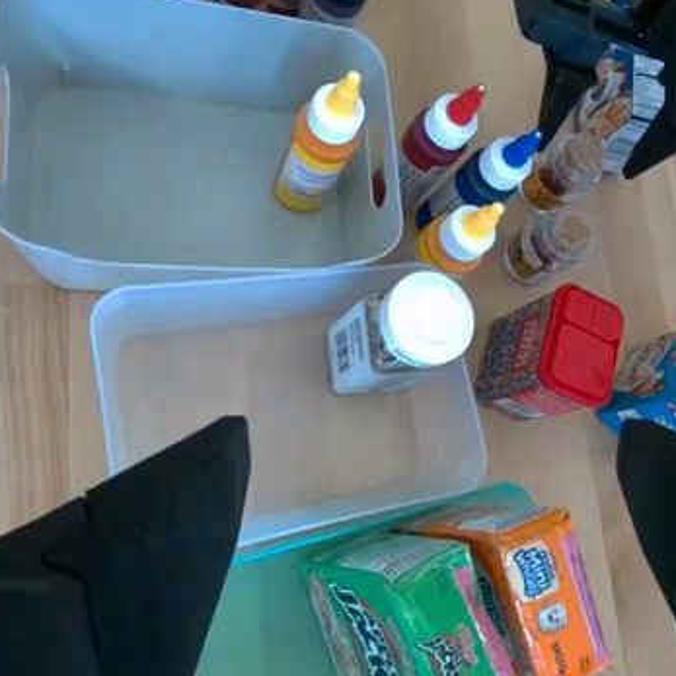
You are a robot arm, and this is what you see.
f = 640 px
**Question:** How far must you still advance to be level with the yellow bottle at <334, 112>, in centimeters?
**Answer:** 23cm in the pointing direction.

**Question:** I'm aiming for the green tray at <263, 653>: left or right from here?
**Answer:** Should be left.

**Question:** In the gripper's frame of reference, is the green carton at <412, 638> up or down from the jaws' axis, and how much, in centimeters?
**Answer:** Shift 14cm down.

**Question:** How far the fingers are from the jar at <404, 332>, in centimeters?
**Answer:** My estimate: 19cm.

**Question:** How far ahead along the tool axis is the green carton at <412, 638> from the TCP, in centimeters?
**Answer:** Looks like 9cm.

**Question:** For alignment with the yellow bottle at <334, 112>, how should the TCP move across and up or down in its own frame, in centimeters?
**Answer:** It's 3cm to the left and 5cm up.

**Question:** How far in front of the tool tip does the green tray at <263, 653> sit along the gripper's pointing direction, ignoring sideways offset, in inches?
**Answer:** Still 6in.

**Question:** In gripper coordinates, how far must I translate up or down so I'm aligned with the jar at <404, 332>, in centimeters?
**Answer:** Move 4cm down.

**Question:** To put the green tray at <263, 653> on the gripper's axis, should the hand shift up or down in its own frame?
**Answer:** Move down.

